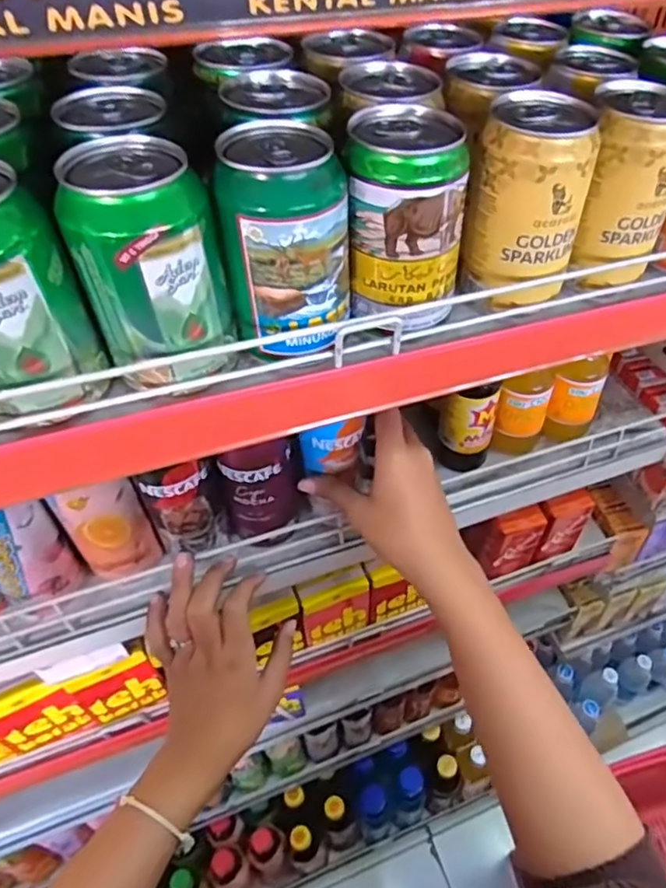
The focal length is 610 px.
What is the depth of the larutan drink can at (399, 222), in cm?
32.7
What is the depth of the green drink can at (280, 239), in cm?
31.1
